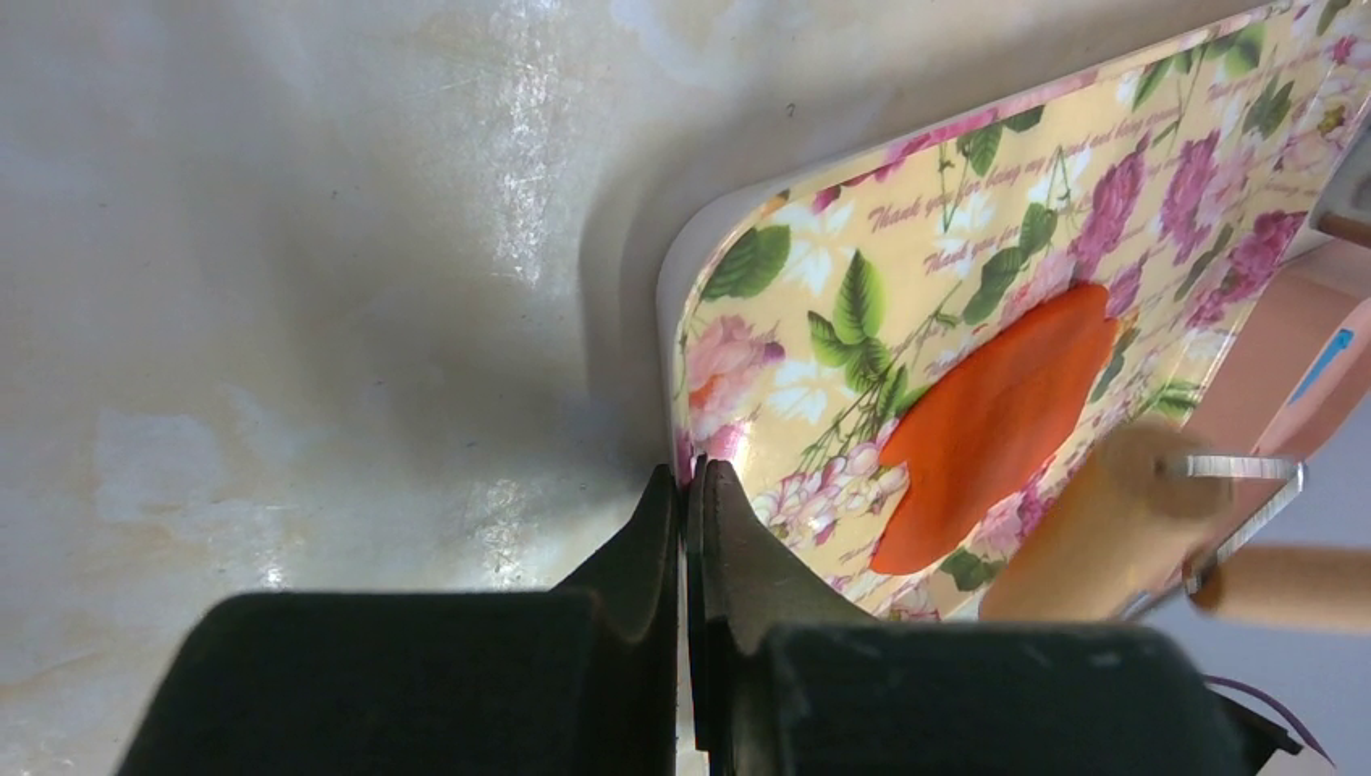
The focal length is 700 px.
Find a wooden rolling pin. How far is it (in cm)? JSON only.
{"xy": [1287, 586], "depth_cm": 19.7}
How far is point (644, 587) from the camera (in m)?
0.082
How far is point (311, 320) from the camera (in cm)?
9.3
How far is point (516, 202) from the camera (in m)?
0.101
